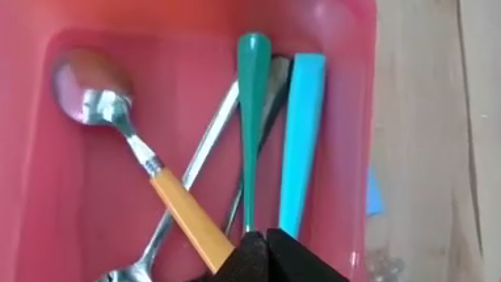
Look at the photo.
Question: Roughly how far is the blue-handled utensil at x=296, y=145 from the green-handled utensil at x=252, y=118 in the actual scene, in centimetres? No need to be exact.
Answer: 3

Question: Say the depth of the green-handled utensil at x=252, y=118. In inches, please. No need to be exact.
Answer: 10

